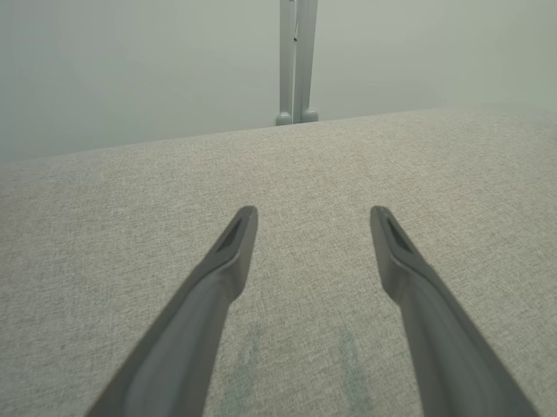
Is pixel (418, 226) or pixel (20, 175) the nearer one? pixel (418, 226)
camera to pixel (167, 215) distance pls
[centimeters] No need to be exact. roughly 21cm
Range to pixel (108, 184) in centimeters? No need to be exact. roughly 25cm
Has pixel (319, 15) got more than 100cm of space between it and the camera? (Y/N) N
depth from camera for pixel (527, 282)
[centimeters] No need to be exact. roughly 17cm
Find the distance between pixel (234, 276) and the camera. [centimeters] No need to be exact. roughly 8cm
